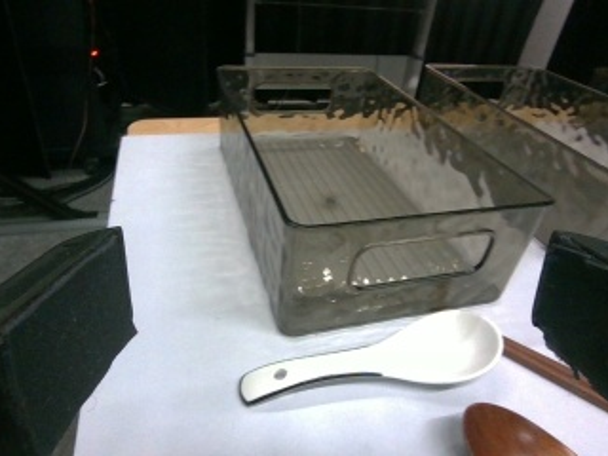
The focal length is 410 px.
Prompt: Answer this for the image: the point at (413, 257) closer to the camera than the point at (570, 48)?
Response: Yep

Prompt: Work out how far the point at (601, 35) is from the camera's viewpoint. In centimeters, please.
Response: About 133.3 centimeters

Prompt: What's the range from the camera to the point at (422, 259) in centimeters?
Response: About 29.8 centimeters

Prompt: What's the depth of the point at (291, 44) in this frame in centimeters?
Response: About 201.1 centimeters

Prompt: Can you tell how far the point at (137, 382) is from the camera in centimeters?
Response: About 19.7 centimeters

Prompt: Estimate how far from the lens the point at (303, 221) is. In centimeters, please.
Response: About 32.4 centimeters

